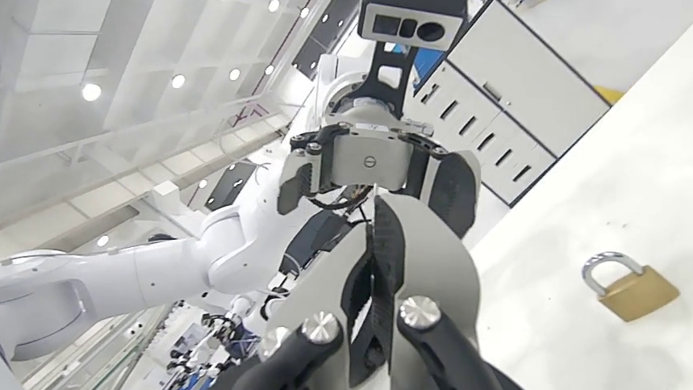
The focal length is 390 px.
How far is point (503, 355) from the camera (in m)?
0.40
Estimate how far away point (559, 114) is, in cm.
211.5
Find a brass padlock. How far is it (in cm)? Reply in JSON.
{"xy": [640, 292], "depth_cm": 27.3}
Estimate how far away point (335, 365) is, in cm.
8.4
